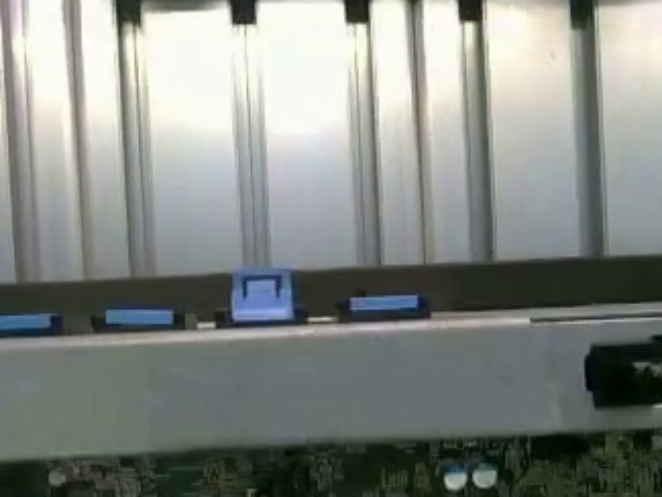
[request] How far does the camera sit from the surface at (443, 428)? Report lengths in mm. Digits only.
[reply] 111
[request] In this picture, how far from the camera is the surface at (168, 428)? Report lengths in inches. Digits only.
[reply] 4.3
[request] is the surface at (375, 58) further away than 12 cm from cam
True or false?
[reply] True
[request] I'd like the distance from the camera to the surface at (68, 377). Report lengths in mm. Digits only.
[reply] 108
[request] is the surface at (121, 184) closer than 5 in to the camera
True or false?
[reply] False
